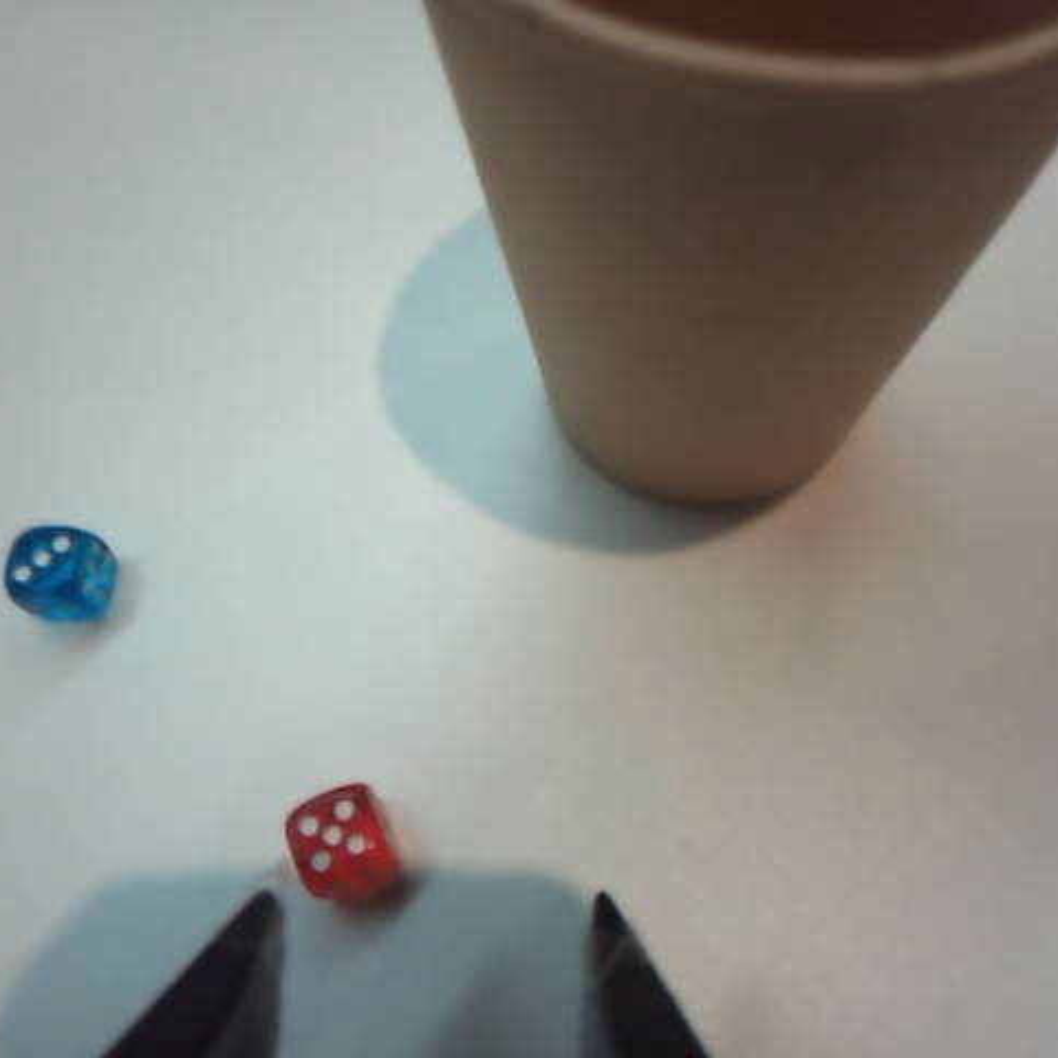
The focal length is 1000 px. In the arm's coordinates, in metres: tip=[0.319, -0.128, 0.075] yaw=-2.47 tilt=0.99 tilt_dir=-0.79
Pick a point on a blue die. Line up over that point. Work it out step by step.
Blue die: pixel (60, 571)
Where the gripper would land: (504, 967)
Error right in the picture ≈ -0.064 m
Error up in the picture ≈ 0.051 m
Picture right, in the arm's axes = (cos(yaw), sin(yaw)) = (cos(-2.47), sin(-2.47)) = (-0.783, -0.622)
Picture up, in the arm's axes = (-sin(yaw), cos(yaw)) = (0.622, -0.783)
Move = error right * picture right + error up * picture up = -0.064 * (-0.783, -0.622) + 0.051 * (0.622, -0.783) = (0.082, 0.000) m
Target = tip + move = (0.319, -0.128) + (0.082, 0.000) = (0.401, -0.128) m
Distance to move = sqrt(0.082^2 + 0.000^2) = 0.082 m
Lined up to begin with (within 0.02 m)? 0.082 >= 0.02, so no
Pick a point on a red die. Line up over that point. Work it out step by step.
Red die: pixel (340, 838)
Where the gripper would land: (504, 967)
Error right in the picture ≈ -0.019 m
Error up in the picture ≈ 0.014 m
Picture right, in the arm's axes = (cos(yaw), sin(yaw)) = (cos(-2.47), sin(-2.47)) = (-0.783, -0.622)
Picture up, in the arm's axes = (-sin(yaw), cos(yaw)) = (0.622, -0.783)
Move = error right * picture right + error up * picture up = -0.019 * (-0.783, -0.622) + 0.014 * (0.622, -0.783) = (0.024, 0.001) m
Target = tip + move = (0.319, -0.128) + (0.024, 0.001) = (0.343, -0.127) m
Distance to move = sqrt(0.024^2 + 0.001^2) = 0.024 m
Lined up to begin with (within 0.02 m)? 0.024 >= 0.02, so no
